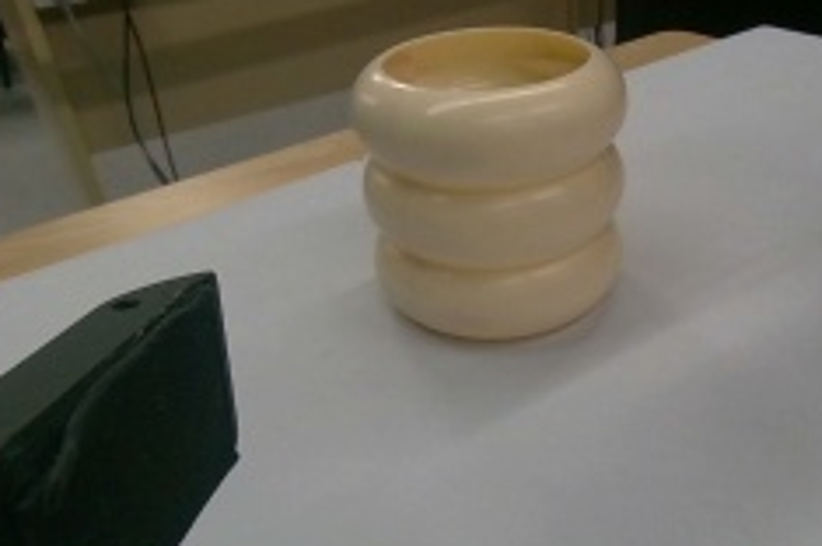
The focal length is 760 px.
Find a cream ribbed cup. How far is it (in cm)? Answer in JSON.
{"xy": [491, 103], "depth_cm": 24.8}
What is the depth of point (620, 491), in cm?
23.4
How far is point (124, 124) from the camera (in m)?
1.440
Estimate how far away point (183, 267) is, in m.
0.361
